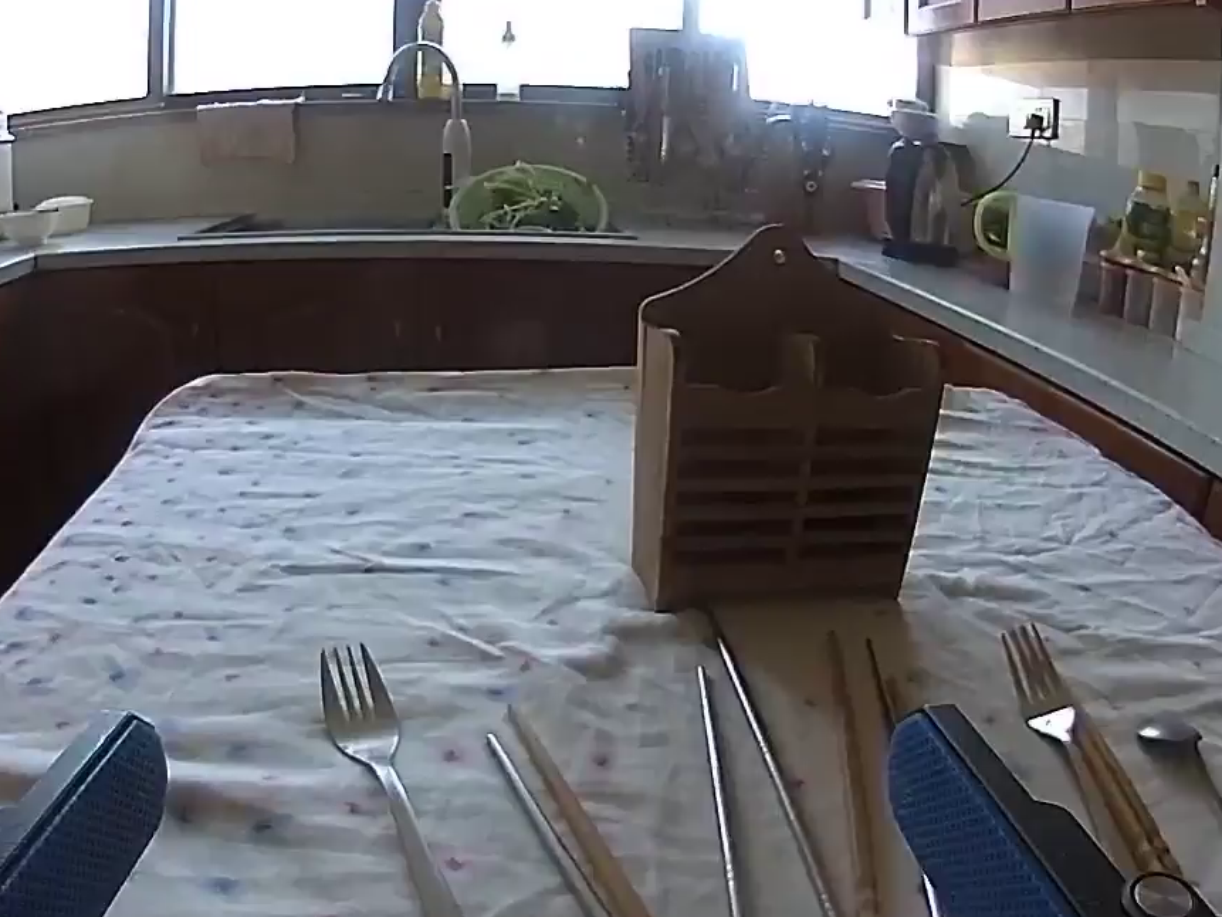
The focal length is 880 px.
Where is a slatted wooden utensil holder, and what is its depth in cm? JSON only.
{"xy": [784, 459], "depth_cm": 40.9}
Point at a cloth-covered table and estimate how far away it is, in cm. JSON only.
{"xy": [307, 521], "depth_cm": 51.7}
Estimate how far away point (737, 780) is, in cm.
31.4
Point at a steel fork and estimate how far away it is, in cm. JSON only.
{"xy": [408, 821], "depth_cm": 28.8}
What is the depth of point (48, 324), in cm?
142.6
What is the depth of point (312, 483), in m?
0.570
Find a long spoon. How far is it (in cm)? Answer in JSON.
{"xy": [1170, 741], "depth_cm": 30.0}
